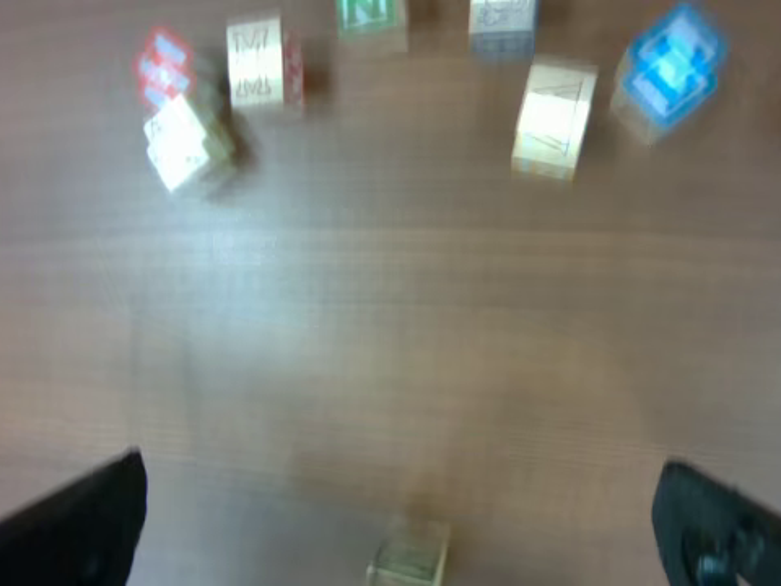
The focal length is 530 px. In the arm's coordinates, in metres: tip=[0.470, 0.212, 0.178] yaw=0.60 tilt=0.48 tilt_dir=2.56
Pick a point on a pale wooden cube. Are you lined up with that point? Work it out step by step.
Pale wooden cube: pixel (558, 90)
Going straight down, the gripper lands at: (471, 363)
Error right in the image ~ 0.041 m
Error up in the image ~ 0.129 m
Image right, in the arm's axes = (cos(yaw), sin(yaw)) = (cos(0.60), sin(0.60)) = (0.825, 0.565)
Image up, in the arm's axes = (-sin(yaw), cos(yaw)) = (-0.565, 0.825)
Move = error right * image right + error up * image up = 0.041 * (0.825, 0.565) + 0.129 * (-0.565, 0.825) = (-0.039, 0.130) m
Goal = tip + move = (0.470, 0.212) + (-0.039, 0.130) = (0.431, 0.342) m
Length of the move = sqrt((-0.039)**2 + 0.130**2) = 0.136 m
Lined up (within 0.02 m)? 0.136 >= 0.02, so no
